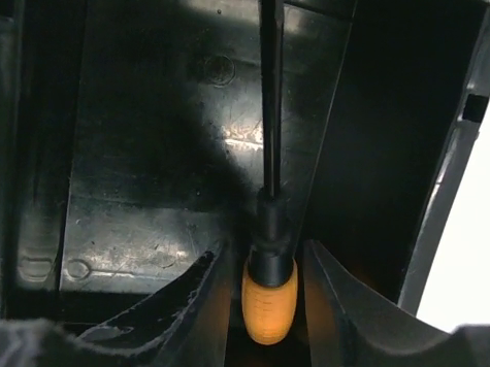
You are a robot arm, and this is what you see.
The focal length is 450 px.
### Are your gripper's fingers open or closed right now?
Partly open

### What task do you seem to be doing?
I seem to be picking up or putting down a long, thin tool at a black tray.

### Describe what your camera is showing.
Two dark gripper fingers are on either side of the orange end of a long, thin black tool, over a black plastic tray with a white area to the right.

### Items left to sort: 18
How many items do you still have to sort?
I still have 18 items to sort.

